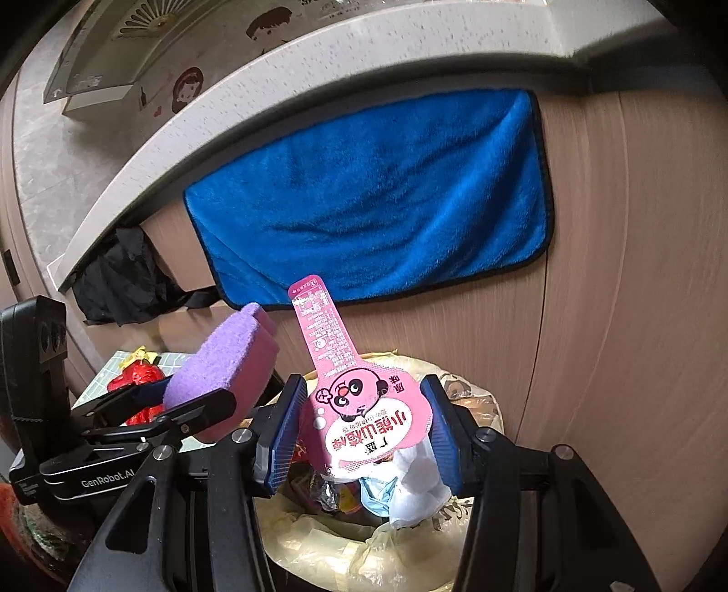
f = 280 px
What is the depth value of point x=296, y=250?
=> Close to 263 millimetres.
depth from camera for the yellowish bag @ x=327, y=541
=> Somewhere near 150 millimetres.
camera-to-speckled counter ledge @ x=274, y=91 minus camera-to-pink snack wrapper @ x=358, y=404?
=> Depth difference is 64 millimetres.
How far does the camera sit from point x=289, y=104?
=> 186 millimetres from the camera.
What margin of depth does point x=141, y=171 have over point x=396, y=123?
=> Estimated 49 millimetres.
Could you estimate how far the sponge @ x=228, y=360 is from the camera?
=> Around 162 millimetres.
